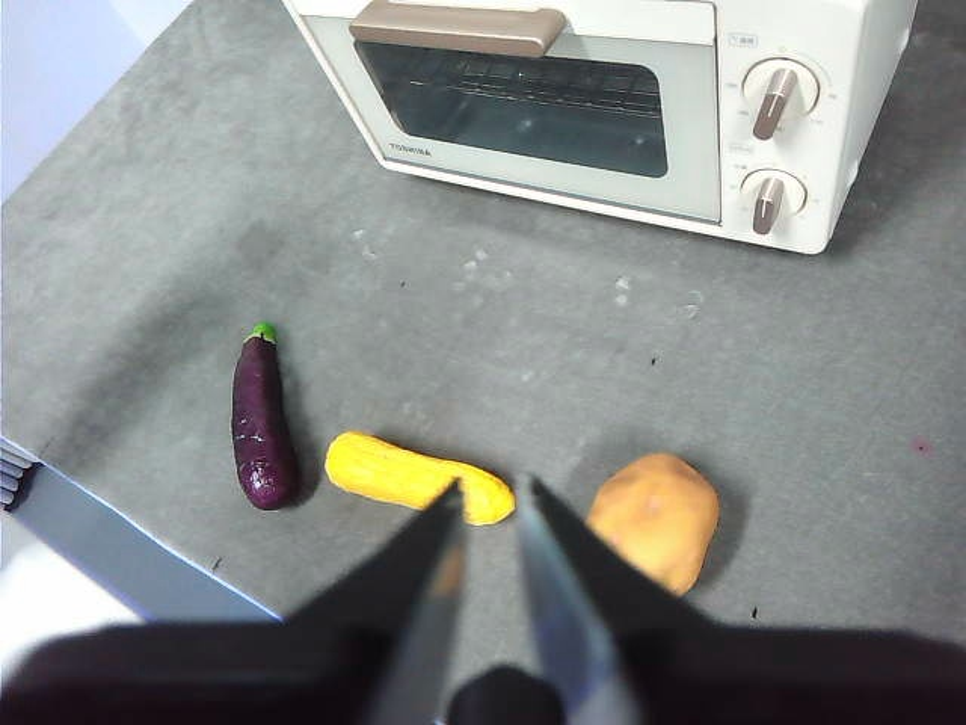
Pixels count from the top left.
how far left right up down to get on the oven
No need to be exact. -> 8 centimetres to the right and 7 centimetres up
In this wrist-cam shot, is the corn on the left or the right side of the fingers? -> left
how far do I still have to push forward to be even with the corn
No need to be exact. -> 26 centimetres
